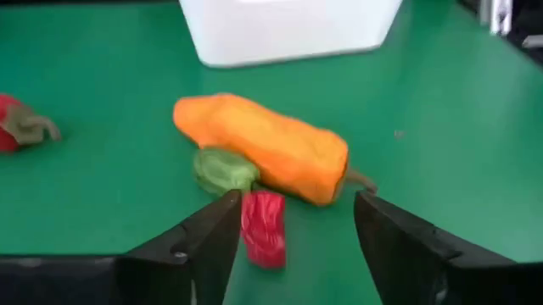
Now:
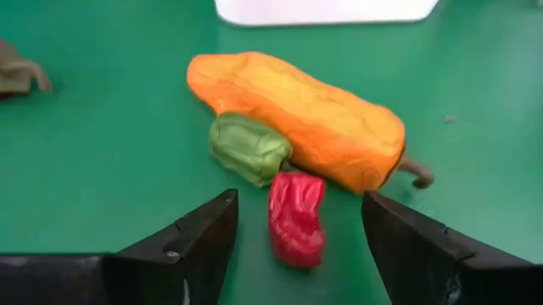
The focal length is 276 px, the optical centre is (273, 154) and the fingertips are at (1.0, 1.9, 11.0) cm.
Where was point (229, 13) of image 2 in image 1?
[208, 58]
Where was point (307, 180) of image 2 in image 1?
[270, 197]
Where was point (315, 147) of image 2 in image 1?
[277, 170]
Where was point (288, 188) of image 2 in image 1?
[255, 205]
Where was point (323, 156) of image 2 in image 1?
[284, 176]
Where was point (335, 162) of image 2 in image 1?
[293, 180]
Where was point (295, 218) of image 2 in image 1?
[262, 228]
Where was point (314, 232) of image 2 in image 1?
[277, 239]
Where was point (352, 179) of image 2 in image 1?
[309, 193]
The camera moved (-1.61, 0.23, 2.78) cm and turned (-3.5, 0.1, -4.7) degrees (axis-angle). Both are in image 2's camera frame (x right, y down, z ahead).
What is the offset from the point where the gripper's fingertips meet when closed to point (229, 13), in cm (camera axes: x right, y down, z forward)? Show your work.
In image 1: (208, 58)
Lens distortion: small
Without the rotation = (208, 58) rotated by (3.5, -0.1, 4.7) degrees = (215, 33)
Parallax in y = 33 − 13 = 20 px
Pixels from centre = 33 − 154 = -121 px
Depth = (focal length × move down − pixels from centre × move ahead) / parallax = (276 × 0.23 − (-121) × 2.78) / 20 = (63.48 − (-336.38)) / 20 = 399.86 / 20 = 20.0 cm
Right of the camera = (x − centre x) × depth / focal length = (229 − 273) × 20.0 / 276 = -3.2 cm
Down from the camera = (y − centre y) × depth / focal length = (13 − 154) × 20.0 / 276 = -10.2 cm
Offset = (right, down, depth) − fingertips = (-3.2, -10.2, 20.0) − (1.0, 1.9, 11.0) = (-4.2, -12.1, 9.0) cm
Between the fingers? no
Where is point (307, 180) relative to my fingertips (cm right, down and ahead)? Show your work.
In image 1: (270, 197)
Lens distortion: small
Without the rotation = (270, 197) rotated by (3.5, -0.1, 4.7) degrees = (267, 179)
Parallax in x = 267 − 307 = -40 px
Pixels from centre = 267 − 273 = -6 px
Depth = (focal length × move right − pixels from centre × move ahead) / parallax = (276 × (-1.61) − (-6) × 2.78) / (-40) = (-444.36 − (-16.68)) / (-40) = -427.68 / (-40) = 10.7 cm
Right of the camera = (x − centre x) × depth / focal length = (307 − 273) × 10.7 / 276 = 1.3 cm
Down from the camera = (y − centre y) × depth / focal length = (180 − 154) × 10.7 / 276 = 1.0 cm
Offset = (right, down, depth) − fingertips = (1.3, 1.0, 10.7) − (1.0, 1.9, 11.0) = (0.3, -0.9, -0.3) cm
Between the fingers? yes
